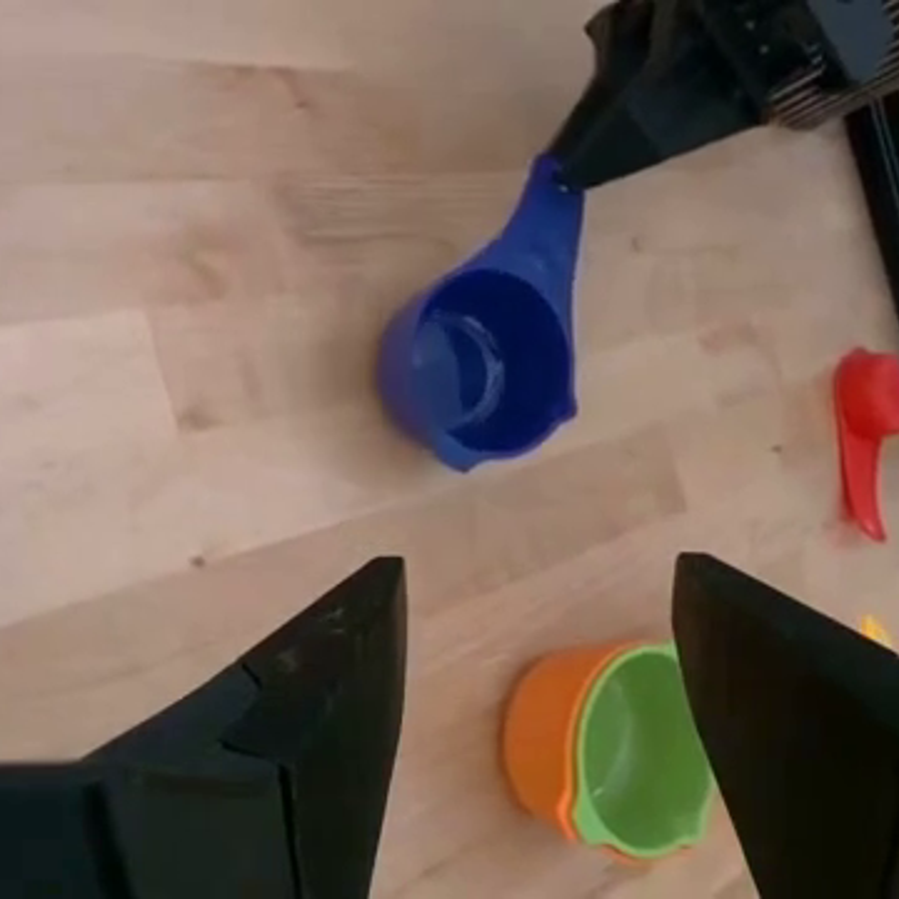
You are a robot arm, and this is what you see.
Q: From the camera's view, is the orange cup near column 553, row 687 positioned to the right of the gripper? (Y/N)
A: Y
Q: What 3D move in camera directions (left/right, up/down, forward/back) takes the blue cup near column 475, row 350 to the position of the orange cup near column 553, row 687? (Unit: millimetres)
A: 32 mm right, 139 mm down, 11 mm back
